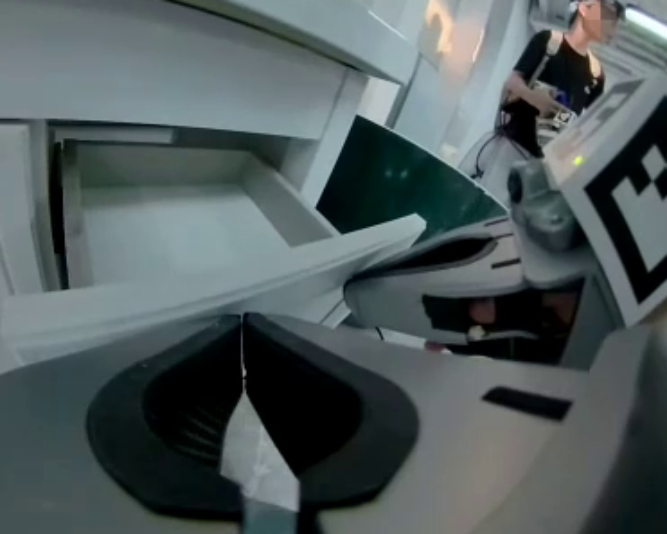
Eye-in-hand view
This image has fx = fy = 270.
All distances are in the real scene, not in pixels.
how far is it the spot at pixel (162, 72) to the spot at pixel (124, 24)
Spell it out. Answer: four centimetres
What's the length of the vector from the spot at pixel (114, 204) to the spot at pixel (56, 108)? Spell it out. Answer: fifteen centimetres
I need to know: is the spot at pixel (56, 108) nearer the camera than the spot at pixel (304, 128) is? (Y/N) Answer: Y
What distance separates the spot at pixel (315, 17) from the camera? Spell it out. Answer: fourteen centimetres
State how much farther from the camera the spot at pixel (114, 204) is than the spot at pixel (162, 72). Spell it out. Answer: nine centimetres
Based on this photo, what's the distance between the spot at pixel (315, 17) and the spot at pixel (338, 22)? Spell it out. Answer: three centimetres
